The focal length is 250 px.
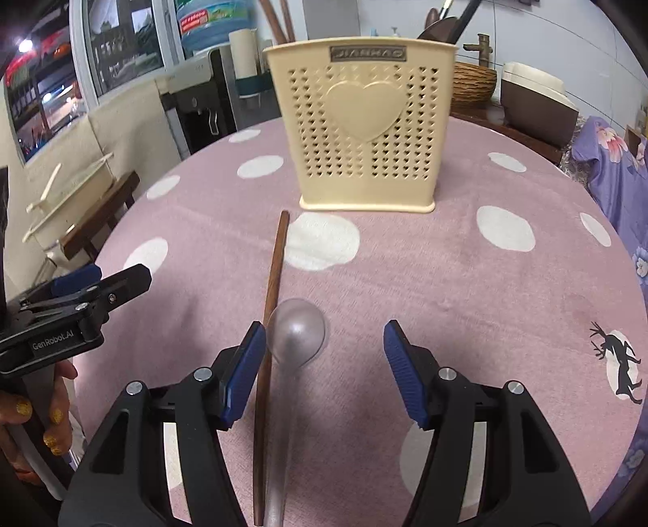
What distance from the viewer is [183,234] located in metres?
0.239

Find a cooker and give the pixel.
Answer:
(538, 101)

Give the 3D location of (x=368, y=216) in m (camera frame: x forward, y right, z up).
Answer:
(0.222, 0.040, 0.041)

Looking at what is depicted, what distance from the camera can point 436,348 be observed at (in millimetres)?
133

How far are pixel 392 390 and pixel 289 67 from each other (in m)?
0.219

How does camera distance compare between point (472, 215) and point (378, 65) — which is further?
point (472, 215)

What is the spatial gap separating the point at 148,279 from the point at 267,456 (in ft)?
0.425

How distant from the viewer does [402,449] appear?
0.317 feet

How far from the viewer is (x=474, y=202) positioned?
225 millimetres

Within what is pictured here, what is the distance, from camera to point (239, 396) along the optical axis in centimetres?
7.5

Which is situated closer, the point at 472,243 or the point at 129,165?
the point at 472,243

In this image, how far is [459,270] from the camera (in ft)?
0.555

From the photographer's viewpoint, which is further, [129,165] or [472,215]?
[129,165]

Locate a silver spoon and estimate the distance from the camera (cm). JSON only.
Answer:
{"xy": [297, 332], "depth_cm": 14.9}

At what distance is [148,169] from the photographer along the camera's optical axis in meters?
0.753

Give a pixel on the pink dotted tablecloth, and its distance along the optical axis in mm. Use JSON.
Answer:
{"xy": [445, 264], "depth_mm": 175}

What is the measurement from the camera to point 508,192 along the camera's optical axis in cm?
23.5

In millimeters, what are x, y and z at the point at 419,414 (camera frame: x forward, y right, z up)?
(65, 31, -49)

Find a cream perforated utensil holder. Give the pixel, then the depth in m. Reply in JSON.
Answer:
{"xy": [364, 121], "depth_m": 0.164}

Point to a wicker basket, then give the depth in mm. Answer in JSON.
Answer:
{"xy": [472, 84], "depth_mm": 456}

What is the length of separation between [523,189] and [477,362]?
25.8 centimetres

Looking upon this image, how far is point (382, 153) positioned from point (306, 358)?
16.2 centimetres
